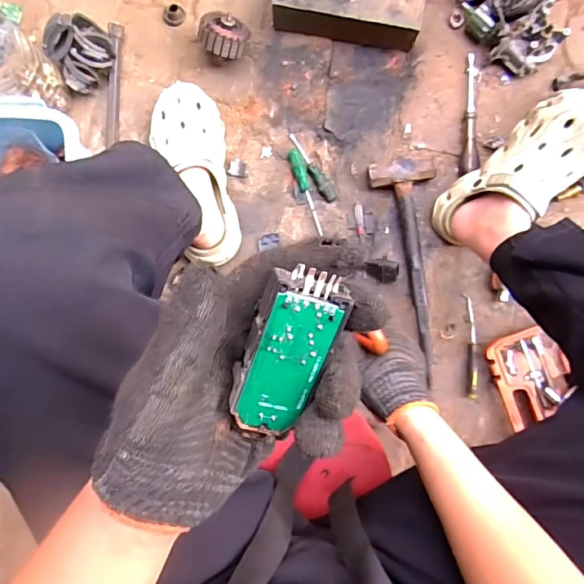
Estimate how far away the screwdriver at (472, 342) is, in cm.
74.0
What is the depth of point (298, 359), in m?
0.201
